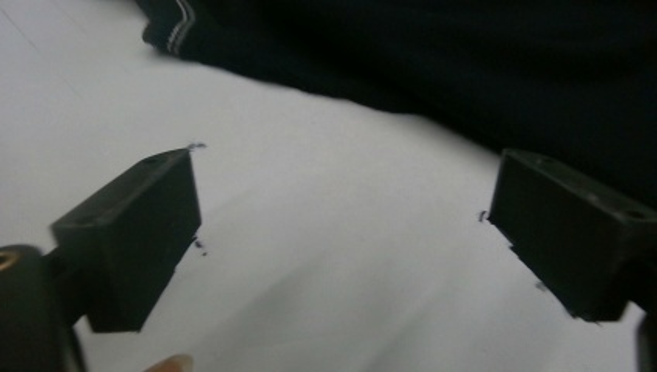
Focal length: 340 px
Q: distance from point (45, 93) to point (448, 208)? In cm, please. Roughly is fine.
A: Estimated: 22 centimetres.
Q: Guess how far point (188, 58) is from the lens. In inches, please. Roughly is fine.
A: It's about 8 inches away.
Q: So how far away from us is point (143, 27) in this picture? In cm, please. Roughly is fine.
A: The depth is 23 centimetres.
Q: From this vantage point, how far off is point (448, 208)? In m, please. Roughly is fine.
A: I'd say 0.15 metres.
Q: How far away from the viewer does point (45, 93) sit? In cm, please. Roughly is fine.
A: About 18 centimetres from the camera.
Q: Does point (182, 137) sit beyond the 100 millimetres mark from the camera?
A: yes
